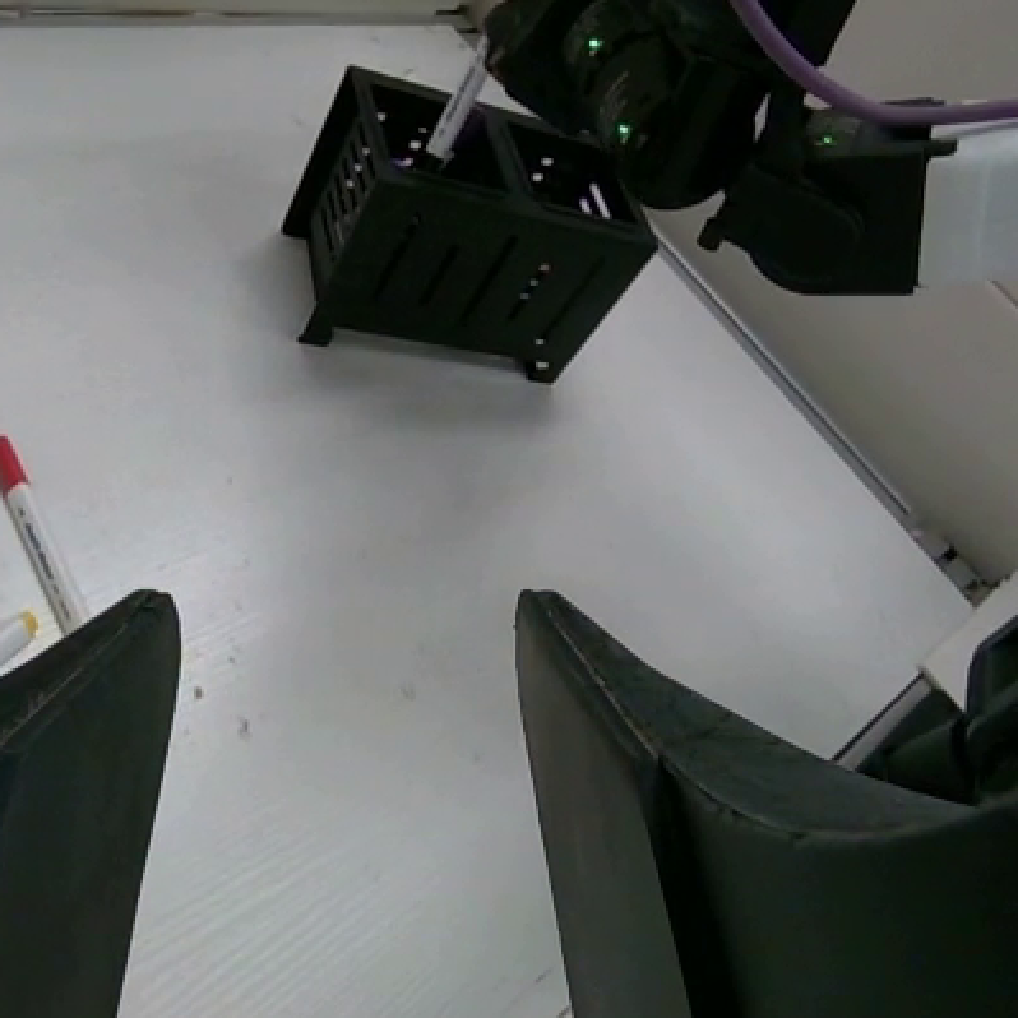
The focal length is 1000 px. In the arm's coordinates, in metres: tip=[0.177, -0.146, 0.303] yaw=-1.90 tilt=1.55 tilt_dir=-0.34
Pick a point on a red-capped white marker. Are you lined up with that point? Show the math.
Red-capped white marker: pixel (8, 473)
Going straight down, the gripper lands at: (65, 1002)
Offset right in the image ≈ -0.070 m
Offset up in the image ≈ 0.230 m
Image right, in the arm's axes = (cos(yaw), sin(yaw)) = (cos(-1.90), sin(-1.90)) = (-0.323, -0.946)
Image up, in the arm's axes = (-sin(yaw), cos(yaw)) = (0.946, -0.323)
Move = offset right × image right + offset up × image up = -0.070 × (-0.323, -0.946) + 0.230 × (0.946, -0.323) = (0.240, -0.008) m
Goal = tip + move = (0.177, -0.146) + (0.240, -0.008) = (0.417, -0.154) m
Length of the move = √(0.240² + (-0.008)²) = 0.240 m
Lined up (within 0.02 m)? 0.240 ≥ 0.02, so no
